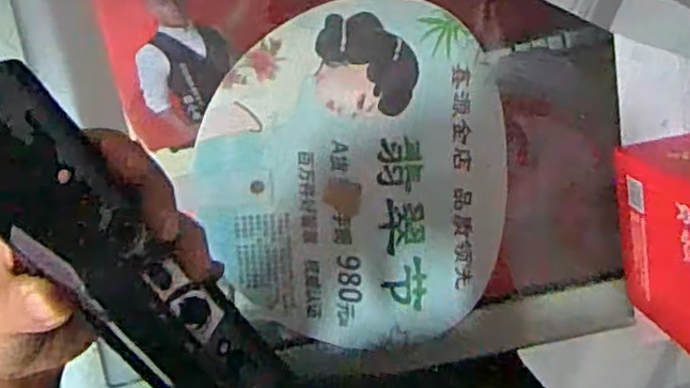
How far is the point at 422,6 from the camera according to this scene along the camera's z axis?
16.21 inches

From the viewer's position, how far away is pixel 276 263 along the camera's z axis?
447 millimetres

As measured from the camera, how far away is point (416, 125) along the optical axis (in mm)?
429

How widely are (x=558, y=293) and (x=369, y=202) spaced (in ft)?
0.473

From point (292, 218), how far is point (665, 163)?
0.216 meters

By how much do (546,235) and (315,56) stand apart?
0.257 metres

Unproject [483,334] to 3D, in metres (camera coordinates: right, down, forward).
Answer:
(0.090, 0.090, 0.478)

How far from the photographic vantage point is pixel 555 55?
0.542 m

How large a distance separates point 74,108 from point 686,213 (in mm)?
341

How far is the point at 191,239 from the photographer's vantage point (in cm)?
28.5

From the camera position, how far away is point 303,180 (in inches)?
17.05

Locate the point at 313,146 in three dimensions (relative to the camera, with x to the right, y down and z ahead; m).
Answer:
(-0.019, -0.028, 0.428)

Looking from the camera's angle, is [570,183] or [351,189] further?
[570,183]

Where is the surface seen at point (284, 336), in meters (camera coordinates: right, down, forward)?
(-0.037, 0.087, 0.455)

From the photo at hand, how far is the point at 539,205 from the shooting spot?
0.566 meters

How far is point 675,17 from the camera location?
417mm

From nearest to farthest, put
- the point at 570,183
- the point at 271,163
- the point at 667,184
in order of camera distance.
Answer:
the point at 667,184 → the point at 271,163 → the point at 570,183

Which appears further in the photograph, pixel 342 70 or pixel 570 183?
pixel 570 183

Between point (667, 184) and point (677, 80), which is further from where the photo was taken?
point (677, 80)

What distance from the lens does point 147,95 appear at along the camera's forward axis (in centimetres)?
58.3

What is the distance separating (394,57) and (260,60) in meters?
0.079

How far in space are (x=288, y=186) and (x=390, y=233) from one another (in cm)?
6.9

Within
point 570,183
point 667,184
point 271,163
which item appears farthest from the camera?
point 570,183
